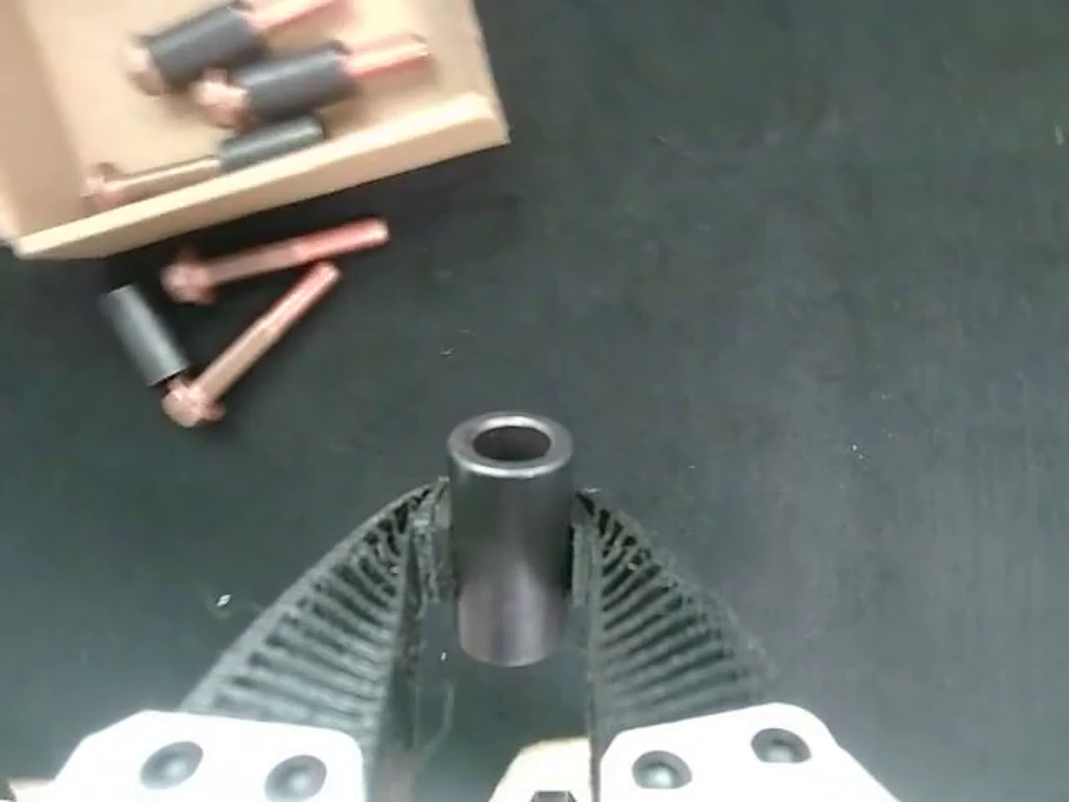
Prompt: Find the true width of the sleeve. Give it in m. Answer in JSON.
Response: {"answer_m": 0.019}

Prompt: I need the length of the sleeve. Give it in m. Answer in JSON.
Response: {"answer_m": 0.042}

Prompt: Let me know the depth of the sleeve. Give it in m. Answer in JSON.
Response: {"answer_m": 0.115}

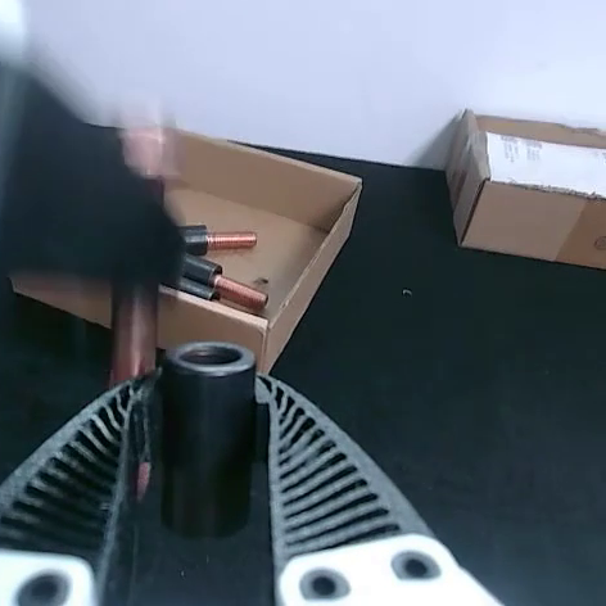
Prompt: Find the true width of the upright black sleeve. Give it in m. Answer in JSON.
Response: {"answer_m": 0.021}

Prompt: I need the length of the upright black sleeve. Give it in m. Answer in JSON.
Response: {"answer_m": 0.044}

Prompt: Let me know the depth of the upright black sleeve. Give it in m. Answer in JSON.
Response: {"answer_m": 0.123}

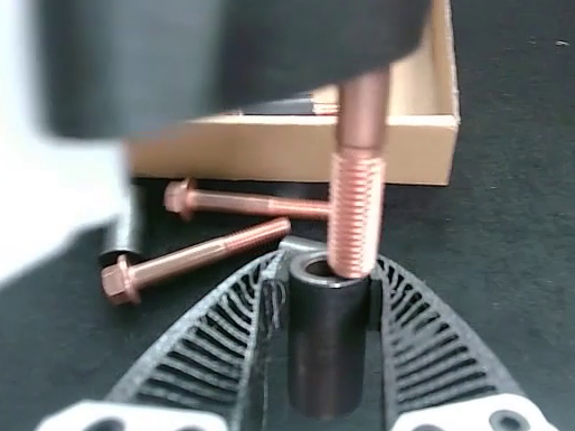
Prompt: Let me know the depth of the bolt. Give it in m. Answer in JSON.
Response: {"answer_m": 0.112}

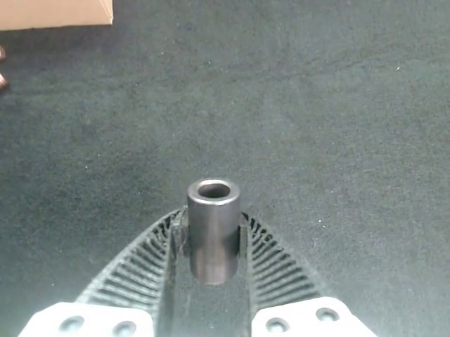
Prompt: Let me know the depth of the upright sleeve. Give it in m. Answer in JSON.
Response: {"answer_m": 0.118}

